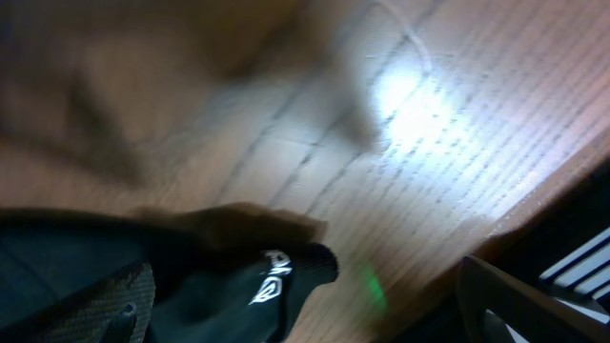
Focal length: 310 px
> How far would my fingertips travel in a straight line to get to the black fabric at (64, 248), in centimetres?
approx. 9.6 centimetres
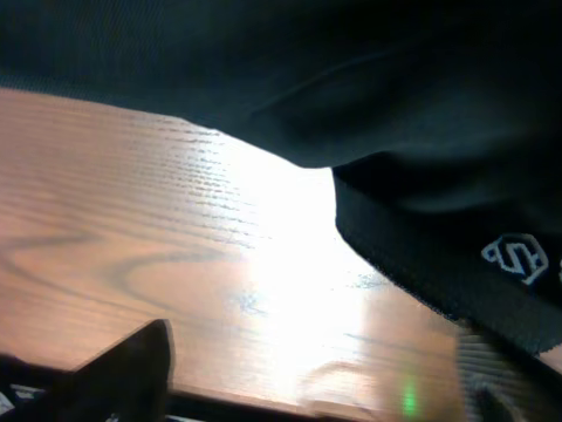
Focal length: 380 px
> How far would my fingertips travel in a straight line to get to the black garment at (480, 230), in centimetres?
approx. 6.3 centimetres
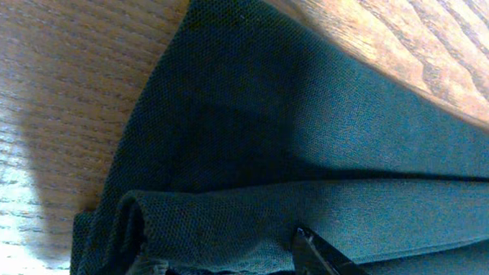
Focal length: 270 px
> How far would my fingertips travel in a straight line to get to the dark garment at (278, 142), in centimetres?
approx. 4.2 centimetres
